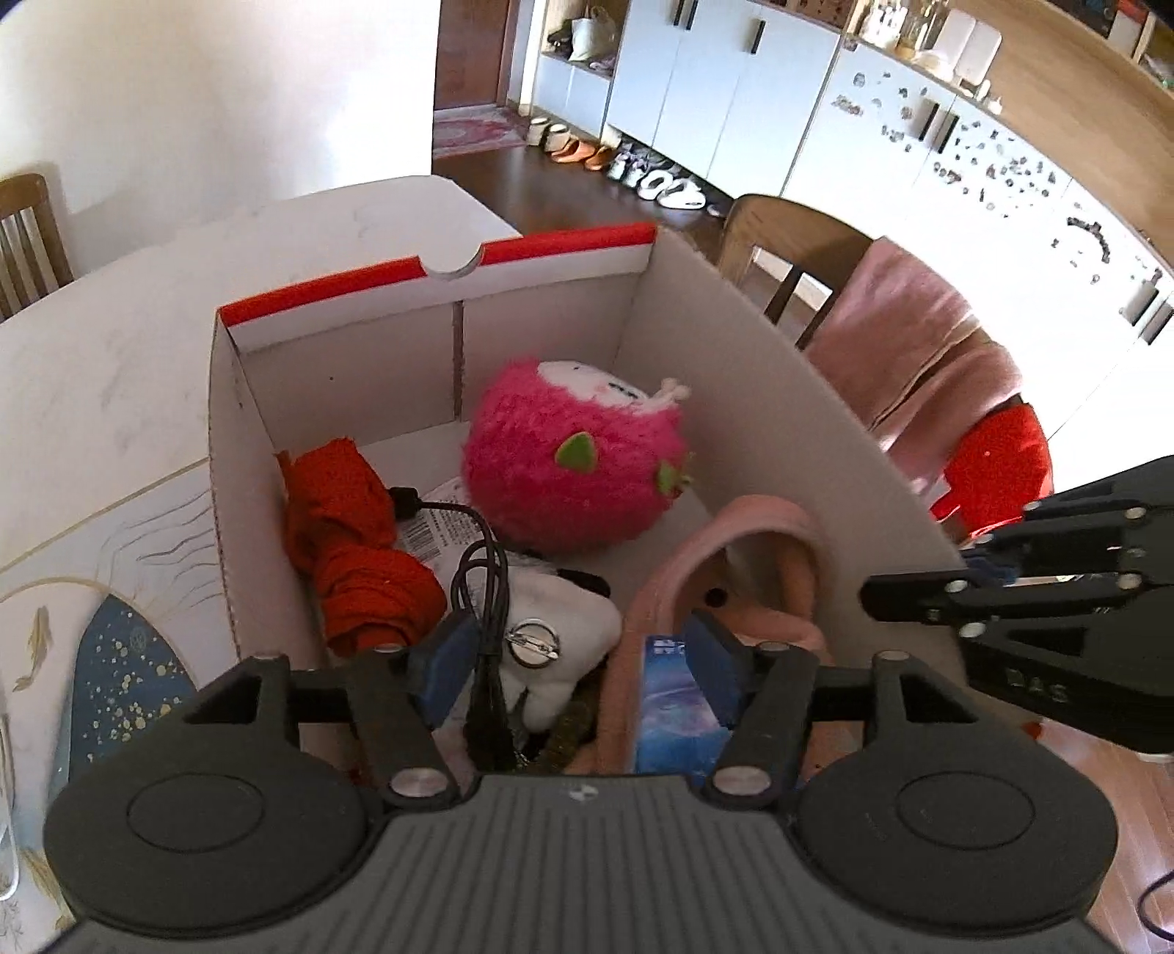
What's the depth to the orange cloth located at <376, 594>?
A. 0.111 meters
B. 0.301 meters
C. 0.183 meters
C. 0.183 meters

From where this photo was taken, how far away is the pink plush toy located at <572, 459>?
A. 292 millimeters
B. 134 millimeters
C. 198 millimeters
C. 198 millimeters

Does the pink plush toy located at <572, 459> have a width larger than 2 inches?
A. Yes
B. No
A. Yes

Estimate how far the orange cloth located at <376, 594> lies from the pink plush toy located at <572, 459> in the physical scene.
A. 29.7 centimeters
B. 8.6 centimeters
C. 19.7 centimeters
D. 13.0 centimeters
B. 8.6 centimeters

